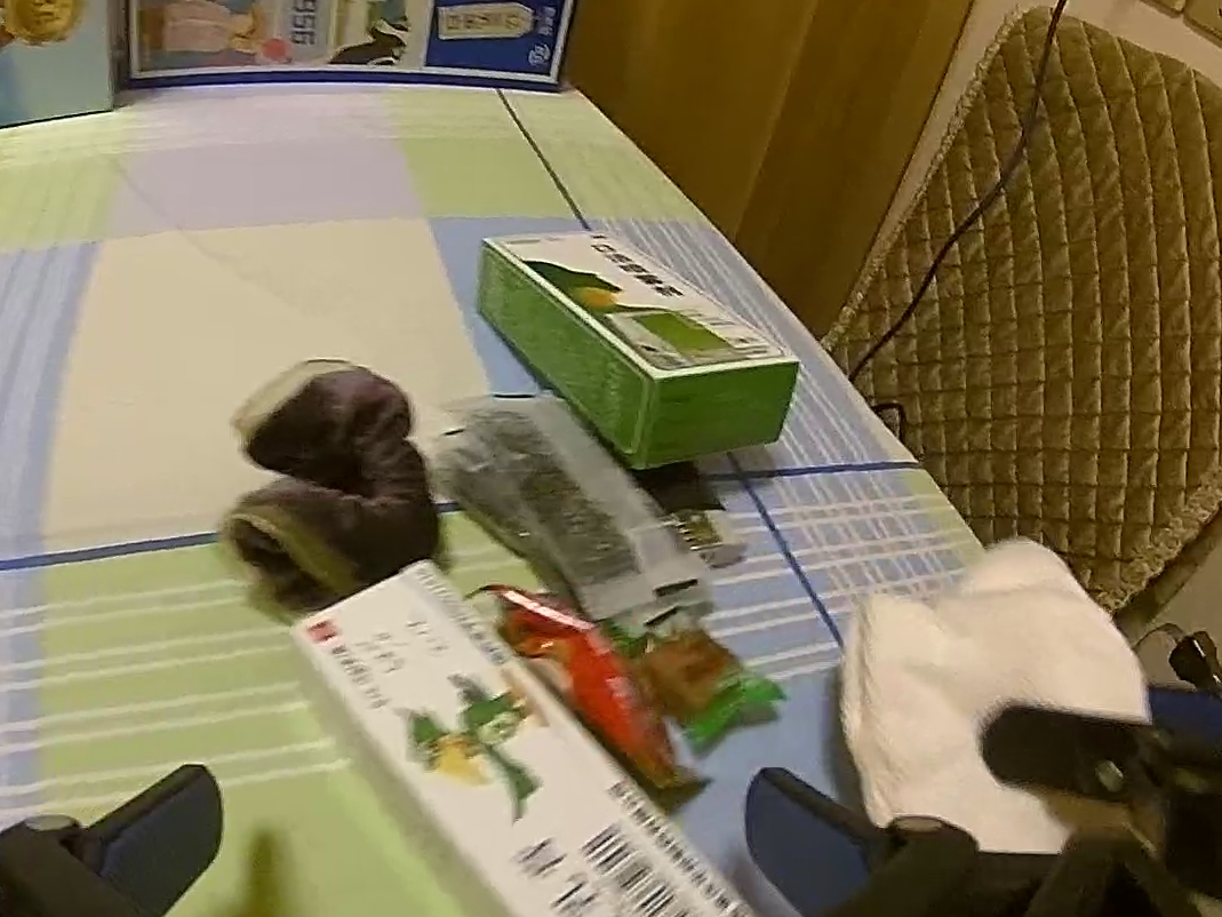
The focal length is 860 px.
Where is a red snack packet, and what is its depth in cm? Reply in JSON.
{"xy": [601, 668], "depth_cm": 18.9}
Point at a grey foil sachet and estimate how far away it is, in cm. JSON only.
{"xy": [567, 508], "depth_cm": 22.8}
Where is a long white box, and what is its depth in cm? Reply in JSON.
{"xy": [510, 759], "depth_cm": 17.3}
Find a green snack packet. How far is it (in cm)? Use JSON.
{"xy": [716, 691], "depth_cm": 20.9}
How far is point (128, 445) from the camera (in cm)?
24.8
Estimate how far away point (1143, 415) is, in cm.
51.4
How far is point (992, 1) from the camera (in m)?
0.59
